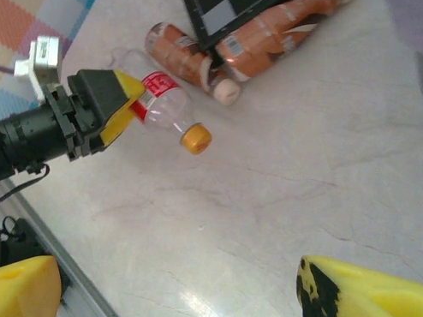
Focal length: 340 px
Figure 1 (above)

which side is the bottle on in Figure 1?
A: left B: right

B

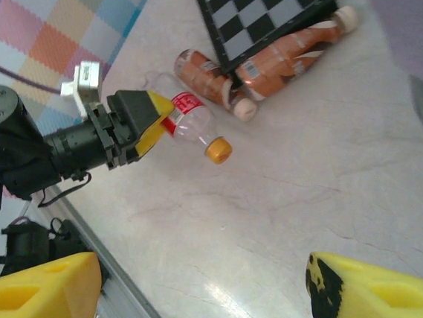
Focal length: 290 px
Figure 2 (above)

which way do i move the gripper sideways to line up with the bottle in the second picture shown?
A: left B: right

B

